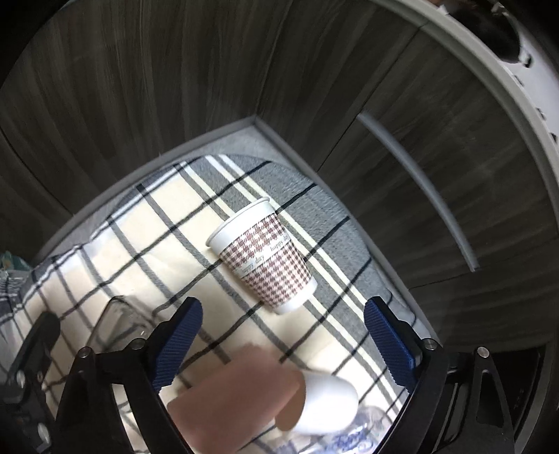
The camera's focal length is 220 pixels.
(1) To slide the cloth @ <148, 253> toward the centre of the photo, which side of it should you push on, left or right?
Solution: Left
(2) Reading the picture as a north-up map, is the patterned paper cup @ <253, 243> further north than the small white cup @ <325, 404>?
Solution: Yes
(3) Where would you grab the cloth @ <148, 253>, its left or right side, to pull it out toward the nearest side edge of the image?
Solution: Left
